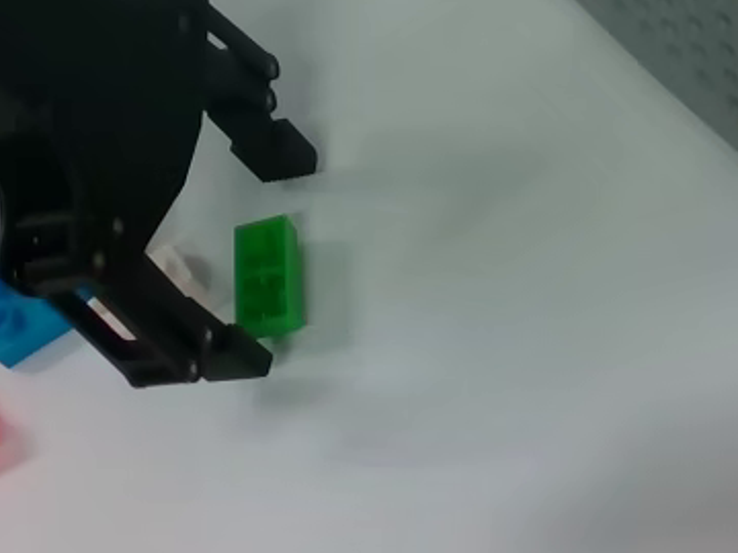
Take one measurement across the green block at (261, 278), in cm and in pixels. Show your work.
True span ≈ 1.9 cm
Edge pixels: (234, 278), (304, 278)
Apparent span = 304 - 234 = 70 px
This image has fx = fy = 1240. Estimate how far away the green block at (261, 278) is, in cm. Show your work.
Distance from the camera = focal length * true span / apparent span = 1240 * 1.9 / 70 = 33.7 cm
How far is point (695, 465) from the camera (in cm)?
28.1
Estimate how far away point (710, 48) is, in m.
0.27
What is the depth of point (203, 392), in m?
0.34
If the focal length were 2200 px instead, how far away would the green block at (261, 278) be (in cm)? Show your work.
Distance from the camera = focal length * true span / apparent span = 2200 * 1.9 / 70 = 59.7 cm
